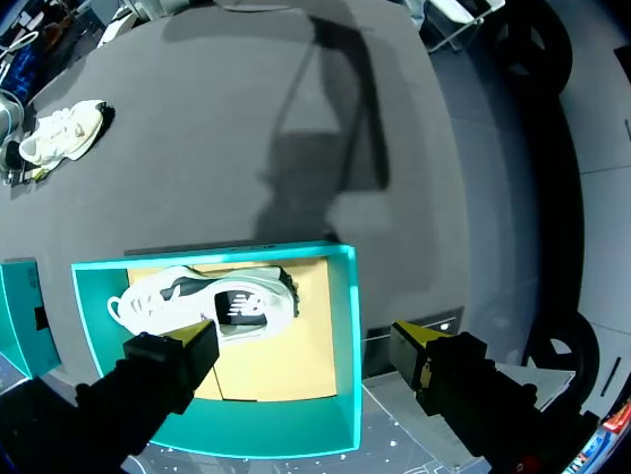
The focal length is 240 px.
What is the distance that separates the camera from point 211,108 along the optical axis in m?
0.349

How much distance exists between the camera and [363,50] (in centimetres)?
37.6

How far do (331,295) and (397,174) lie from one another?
0.752 feet

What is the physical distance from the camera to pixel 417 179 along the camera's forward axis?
39.0 cm

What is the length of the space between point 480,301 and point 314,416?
150.2 centimetres

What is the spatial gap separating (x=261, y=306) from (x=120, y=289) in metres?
0.258

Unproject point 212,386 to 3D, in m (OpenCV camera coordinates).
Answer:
(-0.188, 0.271, 0.347)

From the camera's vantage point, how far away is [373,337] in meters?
0.384

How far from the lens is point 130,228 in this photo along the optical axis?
1.099 feet

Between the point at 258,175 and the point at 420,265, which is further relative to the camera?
the point at 420,265

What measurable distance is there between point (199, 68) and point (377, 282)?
52.2 centimetres

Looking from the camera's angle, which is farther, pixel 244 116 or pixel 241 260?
pixel 244 116

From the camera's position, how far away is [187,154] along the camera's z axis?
0.346 m

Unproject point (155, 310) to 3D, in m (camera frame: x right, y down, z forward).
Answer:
(-0.215, 0.098, 0.260)

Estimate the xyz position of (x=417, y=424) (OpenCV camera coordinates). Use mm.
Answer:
(116, 212, 191)

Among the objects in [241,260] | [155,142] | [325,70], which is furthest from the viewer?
[325,70]

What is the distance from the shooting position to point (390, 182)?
384 mm

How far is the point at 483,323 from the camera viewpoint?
1306 millimetres

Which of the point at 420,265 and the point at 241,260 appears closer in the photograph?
the point at 241,260

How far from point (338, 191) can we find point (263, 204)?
11.9 cm

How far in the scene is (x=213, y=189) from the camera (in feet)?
1.156

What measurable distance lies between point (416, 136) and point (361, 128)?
108mm

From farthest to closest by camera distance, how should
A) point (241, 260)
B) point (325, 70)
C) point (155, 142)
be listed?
point (325, 70)
point (155, 142)
point (241, 260)
